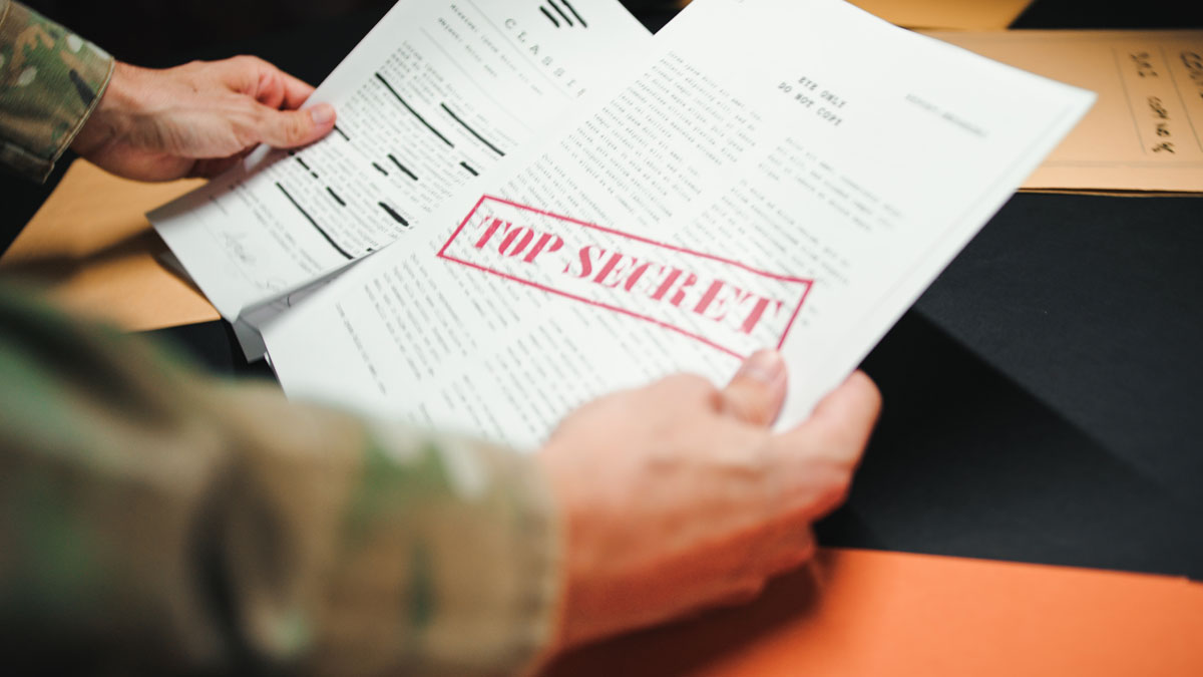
Longest visible extent of the red top secret stamp?
That's around 15.6 cm.
Let me know the length of the redacted black bar at 413,111.
It comes to about 6.6 cm.
What's the camera's distance to the red top secret stamp?
About 37.6 cm from the camera.
